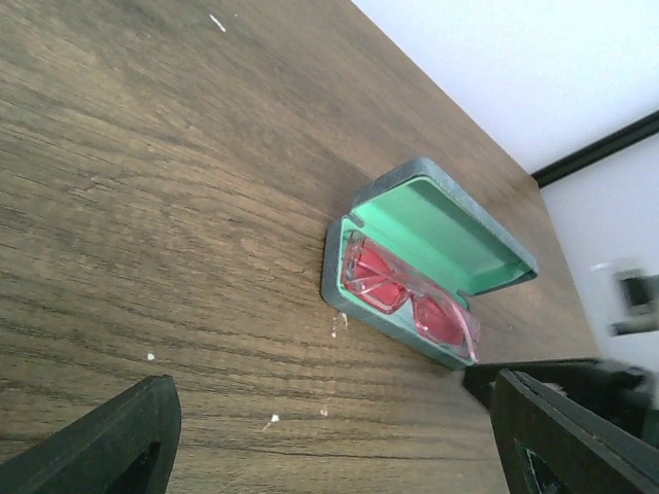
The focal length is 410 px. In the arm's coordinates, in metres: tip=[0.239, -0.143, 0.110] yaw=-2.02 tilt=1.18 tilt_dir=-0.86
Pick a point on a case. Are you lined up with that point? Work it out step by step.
Case: pixel (415, 213)
Going straight down, the gripper lands at: (155, 443)
Error right in the picture ~ 0.131 m
Error up in the picture ~ 0.156 m
Picture right, in the arm's axes = (cos(yaw), sin(yaw)) = (cos(-2.02), sin(-2.02)) = (-0.434, -0.901)
Picture up, in the arm's axes = (-sin(yaw), cos(yaw)) = (0.901, -0.434)
Move = error right * picture right + error up * picture up = 0.131 * (-0.434, -0.901) + 0.156 * (0.901, -0.434) = (0.084, -0.186) m
New position = tip + move = (0.239, -0.143) + (0.084, -0.186) = (0.323, -0.329) m
Distance to move = sqrt(0.084**2 + (-0.186)**2) = 0.204 m
Lined up (within 0.02 m)? 0.204 >= 0.02, so no
